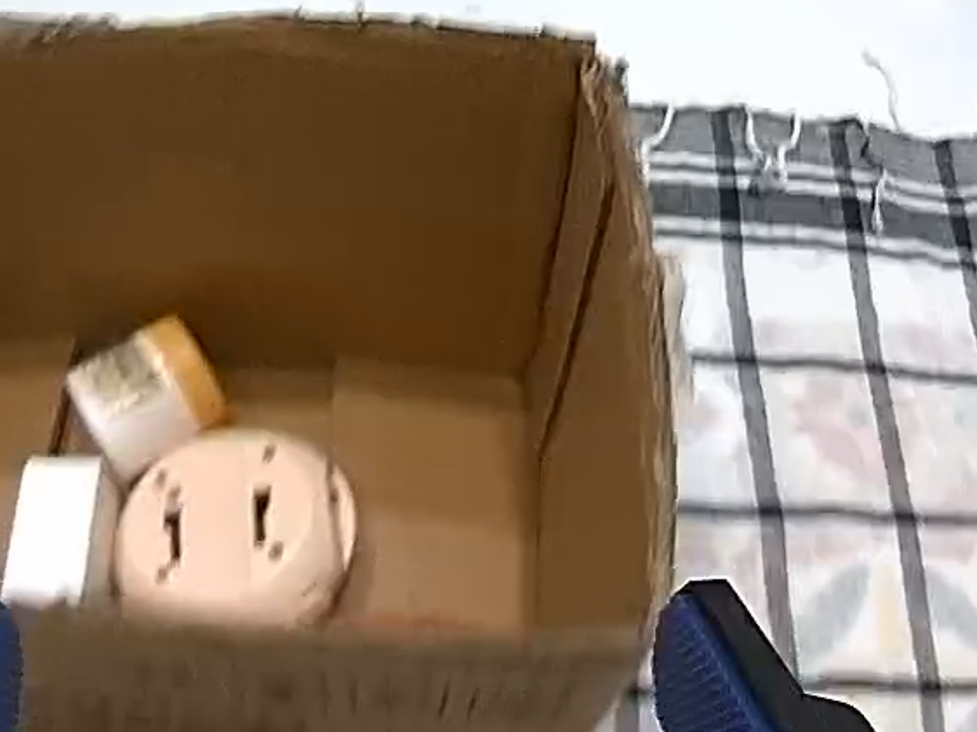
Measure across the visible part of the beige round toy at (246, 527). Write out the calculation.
Actual size ≈ 6.7 cm
Opposite edges: (122, 512), (353, 540)
Apparent size = sqrt((353 - 122)^2 + (540 - 512)^2) = 233 px
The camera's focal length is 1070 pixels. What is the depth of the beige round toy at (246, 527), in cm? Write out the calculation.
Distance = focal length * actual size / apparent size = 1070 * 6.7 / 233 = 30.8 cm
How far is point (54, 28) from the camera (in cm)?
25.2
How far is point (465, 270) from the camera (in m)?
0.310
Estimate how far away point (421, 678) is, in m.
0.169
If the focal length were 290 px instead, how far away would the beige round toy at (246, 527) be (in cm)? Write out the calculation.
Distance = focal length * actual size / apparent size = 290 * 6.7 / 233 = 8.3 cm
